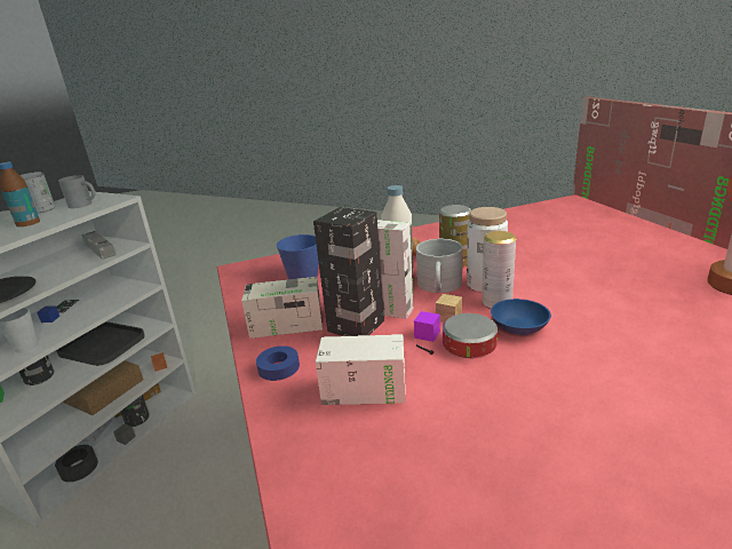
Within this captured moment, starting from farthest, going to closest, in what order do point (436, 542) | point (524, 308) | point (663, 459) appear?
1. point (524, 308)
2. point (663, 459)
3. point (436, 542)

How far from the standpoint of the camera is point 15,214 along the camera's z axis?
1367mm

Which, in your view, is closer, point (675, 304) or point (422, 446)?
point (422, 446)

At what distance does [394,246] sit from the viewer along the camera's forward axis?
0.823 m

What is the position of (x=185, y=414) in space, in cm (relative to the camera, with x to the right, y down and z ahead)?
(-66.4, 51.6, 182.5)

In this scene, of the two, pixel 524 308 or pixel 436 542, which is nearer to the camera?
pixel 436 542

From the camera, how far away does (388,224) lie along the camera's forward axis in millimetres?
830

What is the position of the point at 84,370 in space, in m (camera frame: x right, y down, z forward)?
(-0.886, 0.300, 1.557)

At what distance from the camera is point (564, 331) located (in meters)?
0.806

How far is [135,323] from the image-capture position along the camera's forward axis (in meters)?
1.803

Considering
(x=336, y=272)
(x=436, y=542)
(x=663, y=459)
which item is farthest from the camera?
(x=336, y=272)

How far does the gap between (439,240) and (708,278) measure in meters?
0.491

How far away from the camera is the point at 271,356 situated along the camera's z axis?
2.558 feet

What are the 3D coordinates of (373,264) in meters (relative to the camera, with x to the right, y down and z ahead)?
(0.012, -0.016, 0.808)

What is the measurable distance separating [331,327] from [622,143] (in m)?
0.893

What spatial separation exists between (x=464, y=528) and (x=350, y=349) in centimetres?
26.3

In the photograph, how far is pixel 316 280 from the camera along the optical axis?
87.0 centimetres

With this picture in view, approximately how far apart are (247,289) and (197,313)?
1787mm

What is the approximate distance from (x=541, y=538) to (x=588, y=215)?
3.163 feet

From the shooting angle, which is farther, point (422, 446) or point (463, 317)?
point (463, 317)

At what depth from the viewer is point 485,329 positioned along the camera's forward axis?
763 mm

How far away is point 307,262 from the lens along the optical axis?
1014mm

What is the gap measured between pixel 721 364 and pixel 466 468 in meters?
0.421
